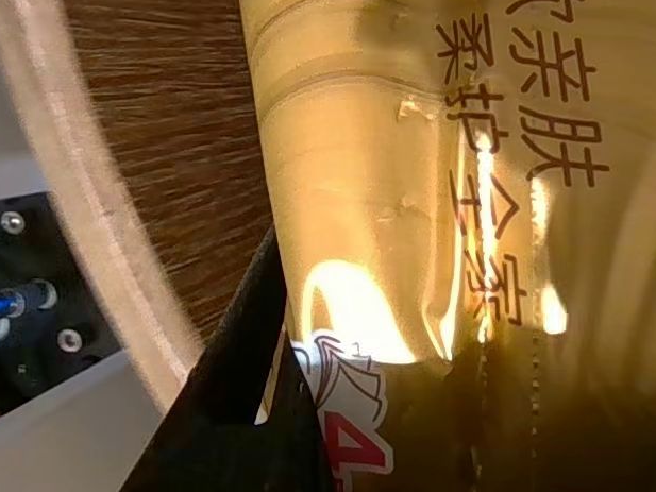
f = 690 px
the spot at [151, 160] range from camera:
17.4cm.
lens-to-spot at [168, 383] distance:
16.4cm.
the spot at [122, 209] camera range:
16.8cm.
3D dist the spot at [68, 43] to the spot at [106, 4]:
1.4cm.
